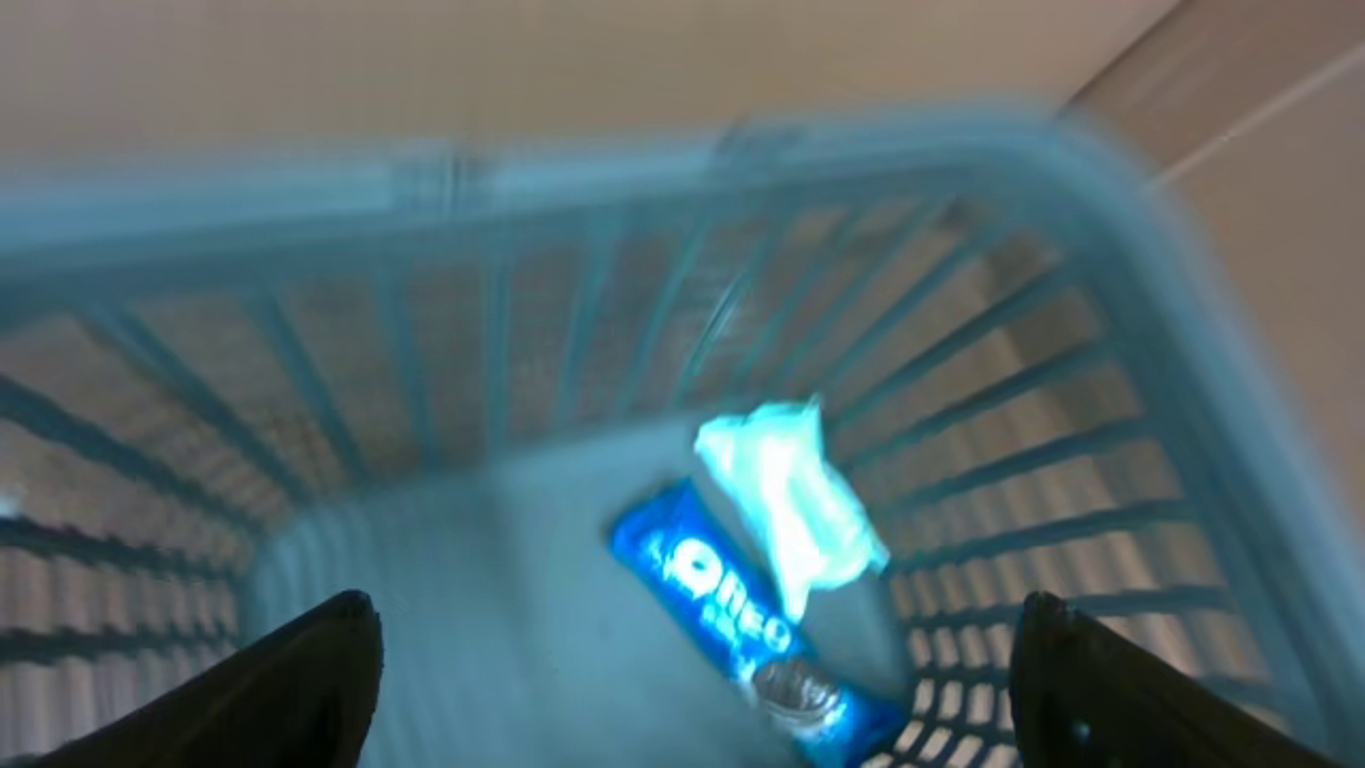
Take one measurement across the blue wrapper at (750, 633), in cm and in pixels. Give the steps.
Real size ≈ 4.8 cm
Edges: (717, 664), (780, 606)
Size in pixels = √((780 - 717)² + (664 - 606)²) = 86 px
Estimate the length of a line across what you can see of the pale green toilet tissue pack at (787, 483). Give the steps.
Real size ≈ 11.8 cm
Edges: (750, 415), (843, 583)
Size in pixels = √((843 - 750)² + (583 - 415)²) = 192 px
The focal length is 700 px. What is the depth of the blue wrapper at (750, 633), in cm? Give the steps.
Depth = focal length × real size / size in pixels = 700 × 4.8 / 86 = 39.1 cm
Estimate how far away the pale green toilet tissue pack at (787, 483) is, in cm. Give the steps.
Depth = focal length × real size / size in pixels = 700 × 11.8 / 192 = 43.0 cm
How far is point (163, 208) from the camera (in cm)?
17.1
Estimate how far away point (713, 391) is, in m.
0.405
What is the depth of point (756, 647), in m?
0.391
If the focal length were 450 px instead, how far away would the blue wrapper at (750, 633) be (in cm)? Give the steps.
Depth = focal length × real size / size in pixels = 450 × 4.8 / 86 = 25.1 cm
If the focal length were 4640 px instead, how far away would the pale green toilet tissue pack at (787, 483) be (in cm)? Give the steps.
Depth = focal length × real size / size in pixels = 4640 × 11.8 / 192 = 285.2 cm
